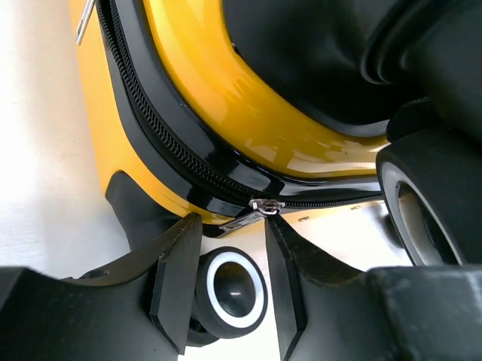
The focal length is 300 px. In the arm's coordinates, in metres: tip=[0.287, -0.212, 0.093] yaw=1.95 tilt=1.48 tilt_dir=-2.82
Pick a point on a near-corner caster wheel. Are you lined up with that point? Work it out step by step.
Near-corner caster wheel: at (230, 304)
Where the gripper would land if lowered vertically: (231, 216)
Offset right in the image ≈ 0.029 m
Offset up in the image ≈ -0.032 m
Image right, in the arm's axes = (cos(yaw), sin(yaw)) = (cos(1.95), sin(1.95)) = (-0.370, 0.929)
Image up, in the arm's axes = (-sin(yaw), cos(yaw)) = (-0.929, -0.370)
Move = offset right × image right + offset up × image up = 0.029 × (-0.370, 0.929) + (-0.032) × (-0.929, -0.370) = (0.019, 0.039) m
Goal = tip + move = (0.287, -0.212) + (0.019, 0.039) = (0.306, -0.173) m
Distance to move = √(0.019² + 0.039²) = 0.043 m
Lined up (within 0.02 m)? 0.043 ≥ 0.02, so no
